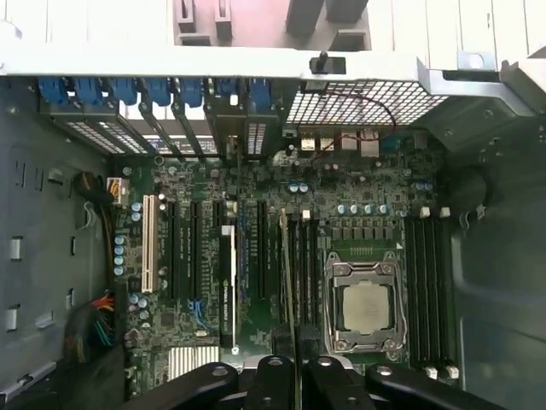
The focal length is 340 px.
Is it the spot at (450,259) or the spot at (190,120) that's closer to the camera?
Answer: The spot at (190,120)
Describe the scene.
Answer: The photo looks into a computer case with a green motherboard full of slots, chips and connectors. A processor in a metal frame sits on the right side of the board, and bundled cables run along the left. Black gripper parts reach in from the bottom edge.
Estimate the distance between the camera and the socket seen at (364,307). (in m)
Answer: 0.31 meters
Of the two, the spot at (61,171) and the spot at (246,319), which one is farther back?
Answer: The spot at (246,319)
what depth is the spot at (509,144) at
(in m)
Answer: 0.25 meters
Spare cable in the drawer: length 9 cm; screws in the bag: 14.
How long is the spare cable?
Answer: The spare cable is 9 cm long.
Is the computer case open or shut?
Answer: The computer case is open, with its motherboard exposed.
